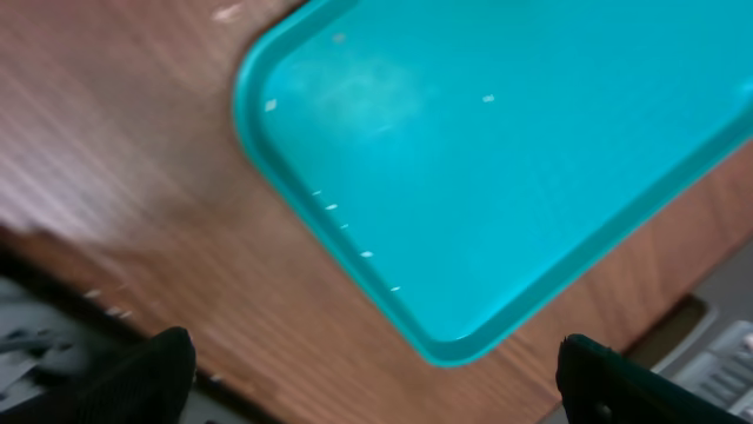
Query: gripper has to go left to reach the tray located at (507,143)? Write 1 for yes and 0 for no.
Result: 0
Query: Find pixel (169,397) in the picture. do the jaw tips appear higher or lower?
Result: higher
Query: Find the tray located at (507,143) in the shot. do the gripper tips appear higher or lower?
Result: lower
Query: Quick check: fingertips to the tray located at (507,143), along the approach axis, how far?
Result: ~8.0 inches
